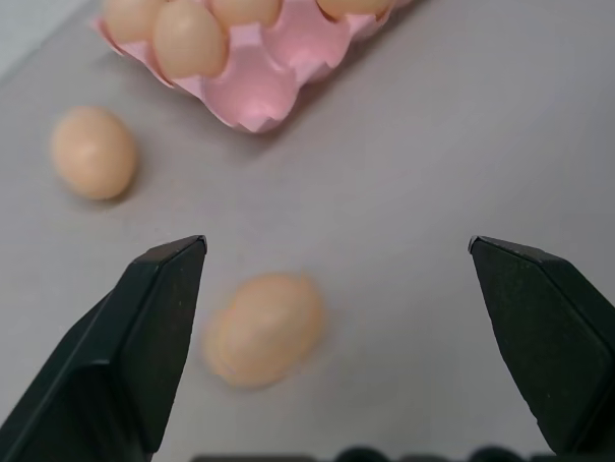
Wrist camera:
Pixel (x=93, y=64) is less than 13 cm from camera, true? No
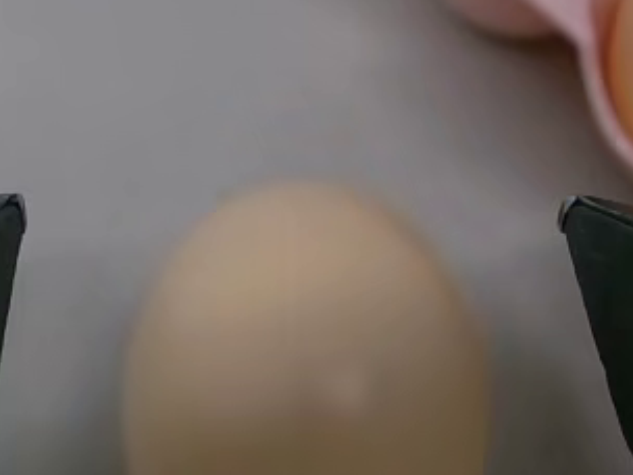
Pixel (x=423, y=380) is less than 20 cm from camera, true? Yes
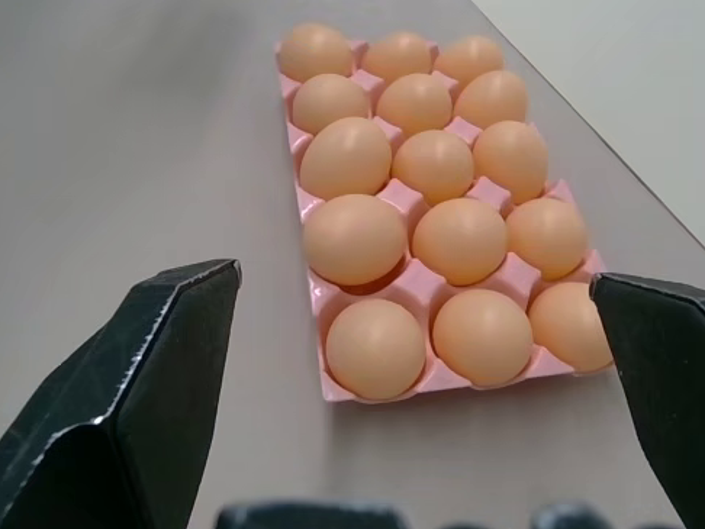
Pixel (x=411, y=170) is less than 50 cm from camera, true? Yes
